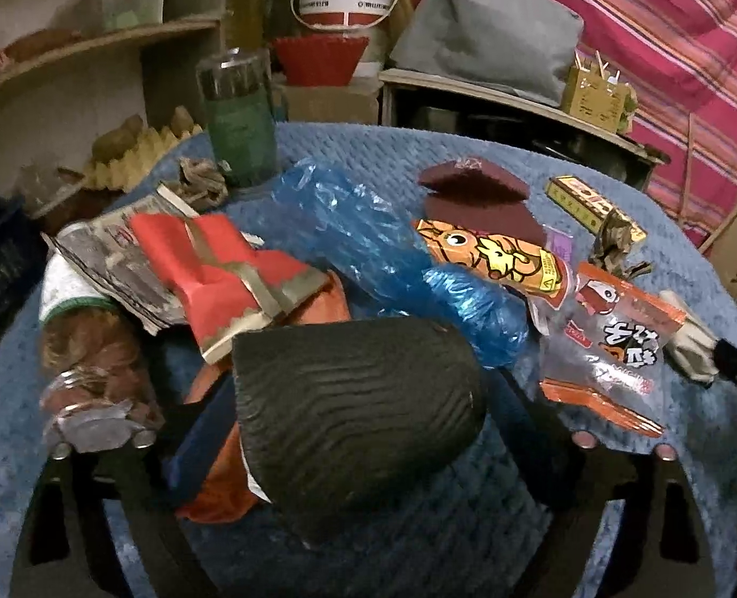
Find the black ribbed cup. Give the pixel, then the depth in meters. (357, 418), 0.080 metres
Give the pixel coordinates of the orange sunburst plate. not in view
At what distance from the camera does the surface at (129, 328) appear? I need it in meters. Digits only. 0.122
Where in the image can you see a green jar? (239, 115)
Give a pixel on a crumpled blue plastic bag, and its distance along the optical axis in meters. (390, 259), 0.134 metres
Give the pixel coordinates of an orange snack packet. (497, 259)
